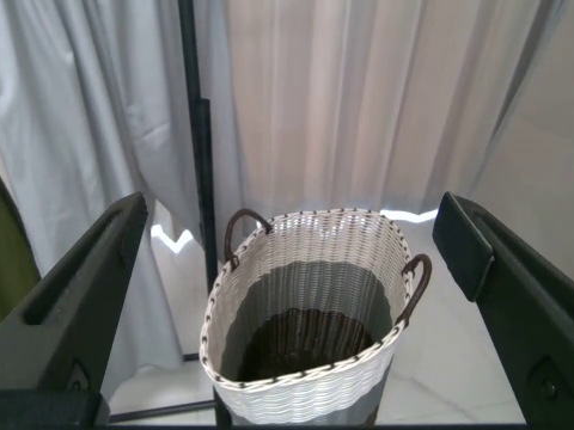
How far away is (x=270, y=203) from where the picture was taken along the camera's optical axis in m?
1.530

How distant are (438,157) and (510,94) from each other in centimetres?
33.2

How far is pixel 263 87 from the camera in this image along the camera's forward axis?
1.251m

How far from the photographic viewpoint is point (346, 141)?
143.6cm

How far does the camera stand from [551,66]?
1.367 m

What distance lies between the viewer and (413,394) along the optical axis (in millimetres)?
1024

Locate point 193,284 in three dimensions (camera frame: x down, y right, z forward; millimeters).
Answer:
(234, -315, 1274)

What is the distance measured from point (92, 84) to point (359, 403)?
631 millimetres

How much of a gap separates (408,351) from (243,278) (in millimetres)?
584

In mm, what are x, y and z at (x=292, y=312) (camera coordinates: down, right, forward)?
(257, 13, 1023)

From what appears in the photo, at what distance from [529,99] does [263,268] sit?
1.223m

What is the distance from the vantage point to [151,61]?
21.18 inches

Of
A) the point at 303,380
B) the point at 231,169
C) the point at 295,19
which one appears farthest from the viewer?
the point at 295,19

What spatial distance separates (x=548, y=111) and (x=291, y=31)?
0.955 m

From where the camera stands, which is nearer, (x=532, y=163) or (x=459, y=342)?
(x=459, y=342)

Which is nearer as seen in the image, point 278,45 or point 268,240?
point 268,240

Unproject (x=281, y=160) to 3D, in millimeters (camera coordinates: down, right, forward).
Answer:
(-201, -22, 1427)

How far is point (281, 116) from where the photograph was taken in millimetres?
1326

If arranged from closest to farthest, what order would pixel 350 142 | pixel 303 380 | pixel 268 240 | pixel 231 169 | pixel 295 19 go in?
pixel 303 380
pixel 231 169
pixel 268 240
pixel 295 19
pixel 350 142

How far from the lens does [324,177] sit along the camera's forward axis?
1.505 metres

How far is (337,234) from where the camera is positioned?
0.921 meters

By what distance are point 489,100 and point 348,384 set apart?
4.280 feet

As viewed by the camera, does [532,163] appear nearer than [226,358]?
No
